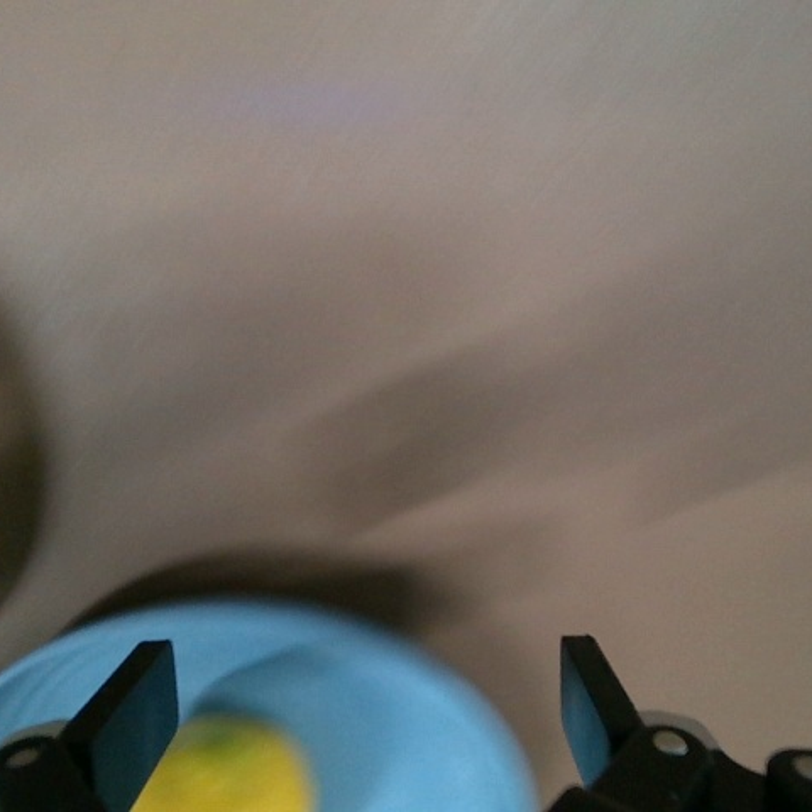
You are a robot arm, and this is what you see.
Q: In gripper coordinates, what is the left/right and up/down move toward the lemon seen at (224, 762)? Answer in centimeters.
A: Left: 5.0 cm, down: 6.0 cm
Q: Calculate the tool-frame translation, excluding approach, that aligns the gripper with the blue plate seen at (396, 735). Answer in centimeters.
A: Right: 0.5 cm, down: 6.0 cm
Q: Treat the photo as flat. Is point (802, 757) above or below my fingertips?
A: Below
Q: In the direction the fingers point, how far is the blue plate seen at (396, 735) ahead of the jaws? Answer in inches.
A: 2.2 in
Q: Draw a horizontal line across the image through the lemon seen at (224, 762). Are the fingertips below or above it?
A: Above
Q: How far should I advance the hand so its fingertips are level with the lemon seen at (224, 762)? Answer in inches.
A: 1.6 in
